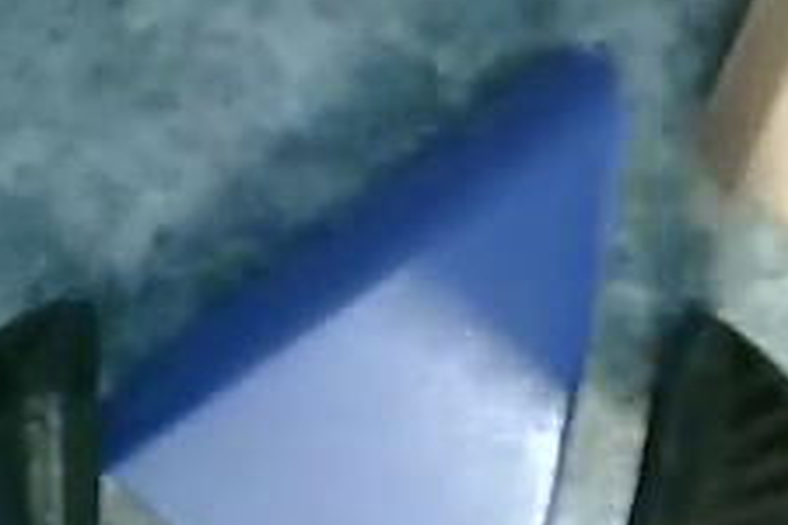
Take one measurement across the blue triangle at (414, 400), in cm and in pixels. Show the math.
Real size: about 2.9 cm
Endpoints: (160, 350), (565, 430)
Apparent size = sqrt((565 - 160)^2 + (430 - 350)^2) = 413 px
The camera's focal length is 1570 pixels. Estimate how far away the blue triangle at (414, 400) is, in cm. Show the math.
Distance from the camera = focal length * real size / apparent size = 1570 * 2.9 / 413 = 11.0 cm
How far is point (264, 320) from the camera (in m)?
0.110
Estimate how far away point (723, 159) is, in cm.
10.5
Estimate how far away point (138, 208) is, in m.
0.114
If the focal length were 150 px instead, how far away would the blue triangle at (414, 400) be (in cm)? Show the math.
Distance from the camera = focal length * real size / apparent size = 150 * 2.9 / 413 = 1.1 cm
